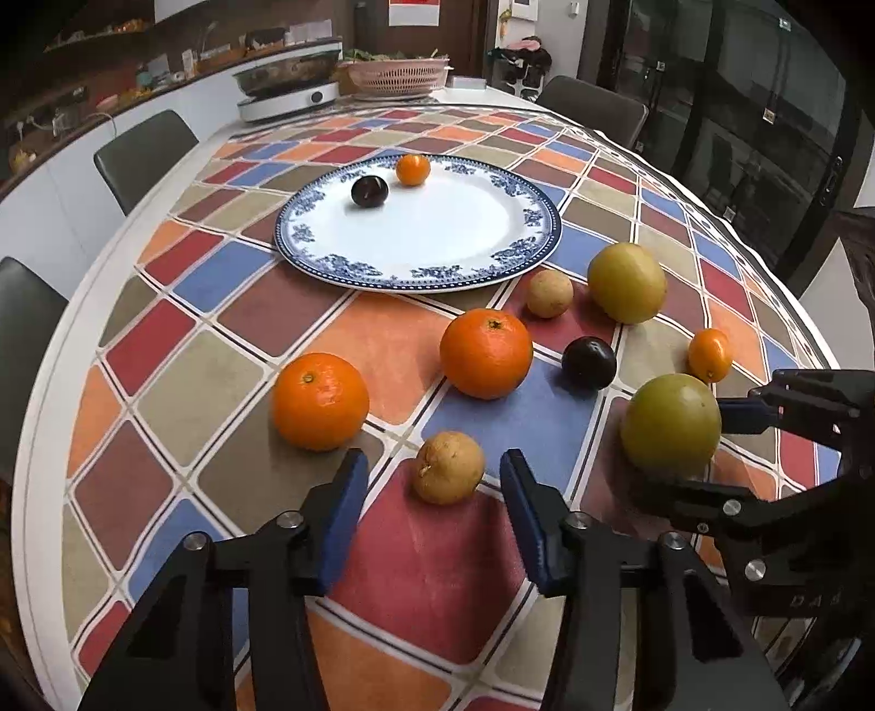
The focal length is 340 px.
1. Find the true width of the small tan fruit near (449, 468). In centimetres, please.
2.4 centimetres
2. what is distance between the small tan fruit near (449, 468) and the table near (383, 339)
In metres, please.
0.083 metres
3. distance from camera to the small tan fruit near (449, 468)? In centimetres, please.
11.1 centimetres
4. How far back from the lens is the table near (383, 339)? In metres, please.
0.170 metres
